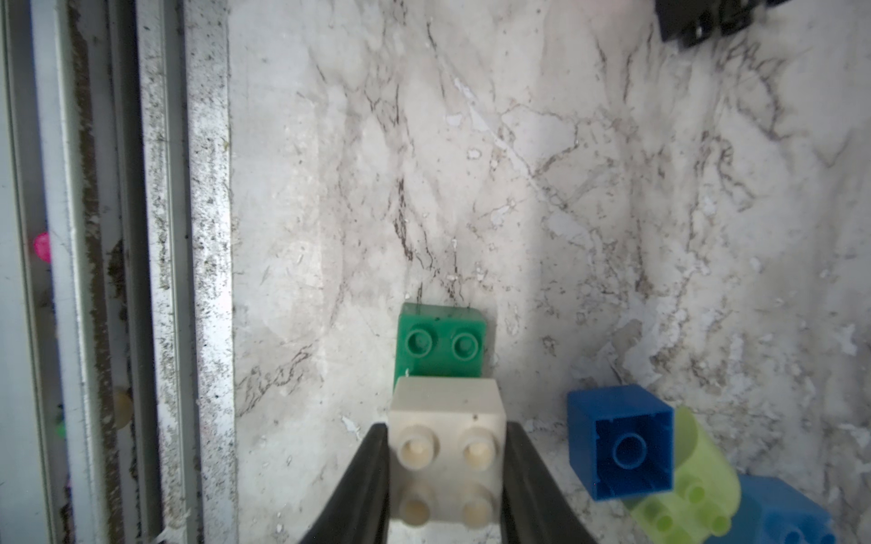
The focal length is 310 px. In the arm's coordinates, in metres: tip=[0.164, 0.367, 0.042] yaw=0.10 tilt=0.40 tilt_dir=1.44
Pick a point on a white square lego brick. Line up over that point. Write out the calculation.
White square lego brick: pixel (447, 463)
Spot straight below the gripper: (439, 444)
Offset right in the image ≈ 0.000 m
Offset up in the image ≈ 0.004 m
Image right, in the arm's axes = (cos(yaw), sin(yaw)) = (cos(0.10), sin(0.10)) = (0.995, 0.100)
Image up, in the arm's axes = (-sin(yaw), cos(yaw)) = (-0.100, 0.995)
Move = offset right * image right + offset up * image up = 0.000 * (0.995, 0.100) + 0.004 * (-0.100, 0.995) = (0.000, 0.004) m
New position = tip + move = (0.164, 0.367) + (0.000, 0.004) = (0.164, 0.371) m
Distance to move = sqrt(0.000^2 + 0.004^2) = 0.004 m
Lined up to begin with (within 0.02 m)? 0.004 < 0.02, so yes
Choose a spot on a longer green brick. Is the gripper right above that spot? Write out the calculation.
Longer green brick: pixel (440, 343)
Spot straight below the gripper: (439, 444)
Offset right in the image ≈ 0.002 m
Offset up in the image ≈ 0.025 m
Image right, in the arm's axes = (cos(yaw), sin(yaw)) = (cos(0.10), sin(0.10)) = (0.995, 0.100)
Image up, in the arm's axes = (-sin(yaw), cos(yaw)) = (-0.100, 0.995)
Move = offset right * image right + offset up * image up = 0.002 * (0.995, 0.100) + 0.025 * (-0.100, 0.995) = (-0.001, 0.025) m
New position = tip + move = (0.164, 0.367) + (-0.001, 0.025) = (0.163, 0.392) m
Distance to move = sqrt((-0.001)^2 + 0.025^2) = 0.025 m
Lined up (within 0.02 m)? 0.025 >= 0.02, so no
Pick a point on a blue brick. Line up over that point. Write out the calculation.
Blue brick: pixel (619, 440)
Spot straight below the gripper: (439, 444)
Offset right in the image ≈ 0.069 m
Offset up in the image ≈ -0.010 m
Image right, in the arm's axes = (cos(yaw), sin(yaw)) = (cos(0.10), sin(0.10)) = (0.995, 0.100)
Image up, in the arm's axes = (-sin(yaw), cos(yaw)) = (-0.100, 0.995)
Move = offset right * image right + offset up * image up = 0.069 * (0.995, 0.100) + (-0.010) * (-0.100, 0.995) = (0.070, -0.003) m
New position = tip + move = (0.164, 0.367) + (0.070, -0.003) = (0.234, 0.364) m
Distance to move = sqrt(0.070^2 + (-0.003)^2) = 0.070 m
Lined up to begin with (within 0.02 m)? 0.070 >= 0.02, so no
